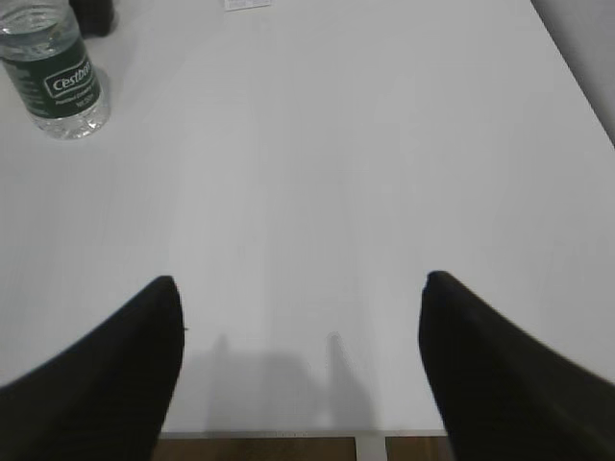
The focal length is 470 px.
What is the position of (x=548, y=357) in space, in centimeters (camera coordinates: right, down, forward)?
(4.0, 2.5, 8.1)

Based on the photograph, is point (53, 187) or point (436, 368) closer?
point (436, 368)

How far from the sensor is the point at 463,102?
16.53 inches

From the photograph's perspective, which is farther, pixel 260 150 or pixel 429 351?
pixel 260 150

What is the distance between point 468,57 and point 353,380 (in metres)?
0.330

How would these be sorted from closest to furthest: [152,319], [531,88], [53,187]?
[152,319], [53,187], [531,88]

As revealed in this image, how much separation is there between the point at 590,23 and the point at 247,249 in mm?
401

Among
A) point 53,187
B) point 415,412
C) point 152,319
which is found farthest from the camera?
point 53,187

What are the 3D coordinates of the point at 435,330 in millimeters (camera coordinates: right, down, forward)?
(29, 27, 109)

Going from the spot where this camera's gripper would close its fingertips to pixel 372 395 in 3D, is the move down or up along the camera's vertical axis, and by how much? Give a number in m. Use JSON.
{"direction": "down", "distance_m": 0.080}

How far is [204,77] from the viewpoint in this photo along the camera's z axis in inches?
16.95

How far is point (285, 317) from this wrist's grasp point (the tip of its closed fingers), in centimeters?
18.5

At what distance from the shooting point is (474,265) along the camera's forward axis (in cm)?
32.7

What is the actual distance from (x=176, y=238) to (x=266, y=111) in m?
0.142

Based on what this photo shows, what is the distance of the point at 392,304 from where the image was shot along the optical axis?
1.011 ft

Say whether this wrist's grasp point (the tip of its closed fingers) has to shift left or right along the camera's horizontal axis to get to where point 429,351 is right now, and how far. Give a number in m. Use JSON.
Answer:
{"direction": "right", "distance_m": 0.030}

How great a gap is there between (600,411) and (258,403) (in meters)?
0.232

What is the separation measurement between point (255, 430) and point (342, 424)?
4.9cm

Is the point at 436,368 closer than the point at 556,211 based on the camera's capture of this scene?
Yes

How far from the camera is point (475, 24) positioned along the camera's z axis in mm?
486

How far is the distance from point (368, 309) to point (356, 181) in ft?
0.347

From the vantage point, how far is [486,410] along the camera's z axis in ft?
0.277

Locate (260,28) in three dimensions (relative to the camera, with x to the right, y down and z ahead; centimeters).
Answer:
(-4.9, -18.6, 47.6)

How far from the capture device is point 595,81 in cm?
45.4

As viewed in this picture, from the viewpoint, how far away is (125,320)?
94 mm

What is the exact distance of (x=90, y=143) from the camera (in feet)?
1.246

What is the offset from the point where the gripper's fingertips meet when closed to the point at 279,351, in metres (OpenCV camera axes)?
(-0.017, 0.059, 0.167)
